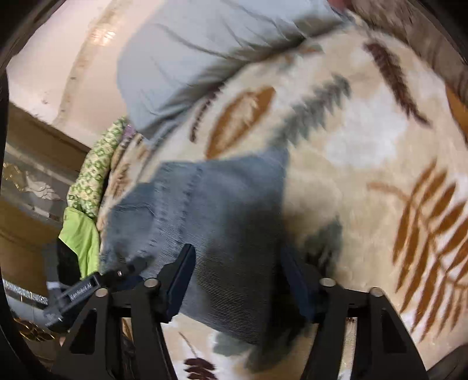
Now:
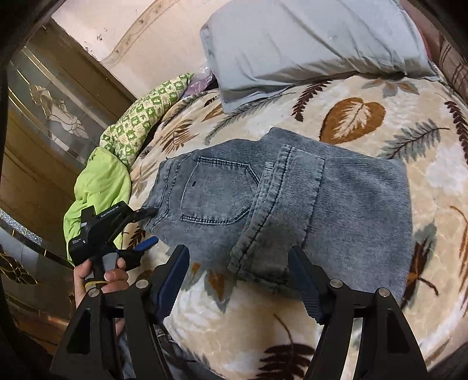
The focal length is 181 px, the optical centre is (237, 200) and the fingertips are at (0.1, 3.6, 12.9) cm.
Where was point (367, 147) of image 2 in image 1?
[247, 146]
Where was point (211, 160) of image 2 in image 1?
[125, 208]
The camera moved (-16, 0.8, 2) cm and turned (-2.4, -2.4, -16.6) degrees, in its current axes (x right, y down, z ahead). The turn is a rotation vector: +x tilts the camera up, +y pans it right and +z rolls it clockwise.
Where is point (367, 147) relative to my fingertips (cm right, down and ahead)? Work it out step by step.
Same point in image 1: (247, 146)
Lens distortion: too large to triangulate
Estimated depth: about 22.5 cm
Right of the camera: about 20.7 cm
Down from the camera: about -8.5 cm
Offset = (right, down, depth) - fingertips = (20.7, -8.5, 22.5) - (0.1, 3.6, 12.9) = (20.6, -12.1, 9.6) cm
Is that point where the fingertips would close? no
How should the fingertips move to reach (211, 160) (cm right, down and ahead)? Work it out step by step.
Same point in image 1: (125, 208)
Lens distortion: too large to triangulate
Estimated depth: about 30.2 cm
Right of the camera = (x - centre x) * depth / focal length = (211 - 237) * 30.2 / 181 = -4.3 cm
Down from the camera = (y - centre y) * depth / focal length = (160 - 200) * 30.2 / 181 = -6.7 cm
Offset = (right, down, depth) - fingertips = (-4.3, -6.7, 30.2) - (0.1, 3.6, 12.9) = (-4.4, -10.3, 17.3) cm
Is that point where the fingertips would close? no
